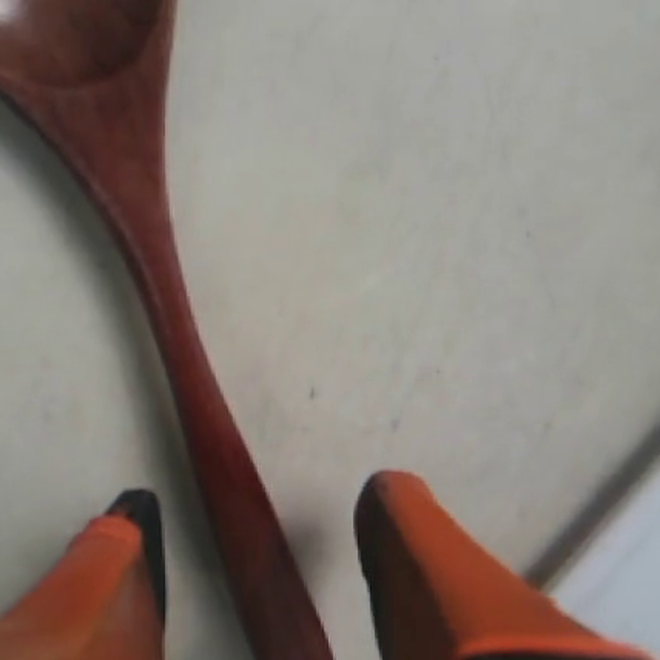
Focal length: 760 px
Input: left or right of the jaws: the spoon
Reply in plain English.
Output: The spoon is positioned to the gripper's left.
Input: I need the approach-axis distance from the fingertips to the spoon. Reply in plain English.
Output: The forward distance from the fingertips along the tool axis to the spoon is 2.5 cm.
